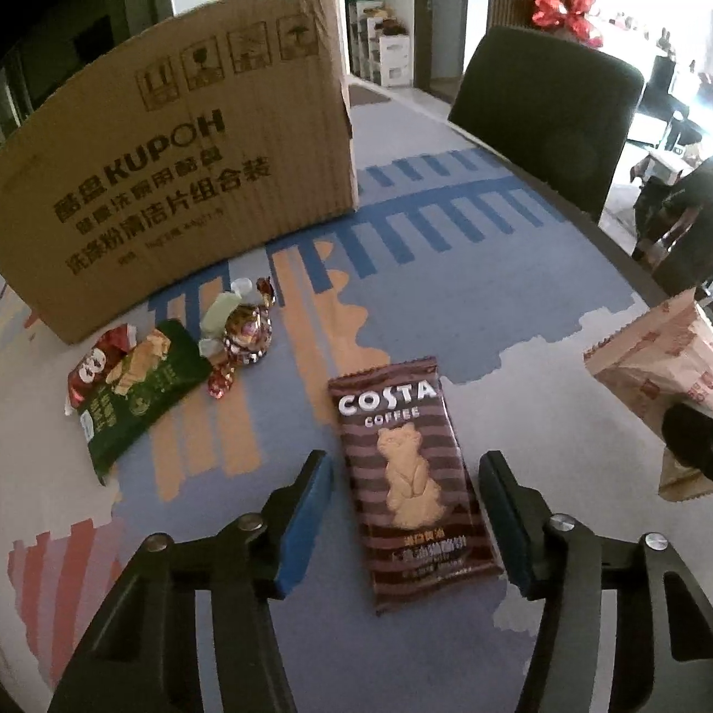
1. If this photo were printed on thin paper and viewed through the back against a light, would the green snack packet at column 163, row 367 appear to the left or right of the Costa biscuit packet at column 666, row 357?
Right
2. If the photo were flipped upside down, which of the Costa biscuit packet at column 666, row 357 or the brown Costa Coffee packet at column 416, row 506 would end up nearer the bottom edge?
The Costa biscuit packet
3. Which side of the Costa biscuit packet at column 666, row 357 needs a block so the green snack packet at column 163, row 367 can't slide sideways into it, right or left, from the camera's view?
Left
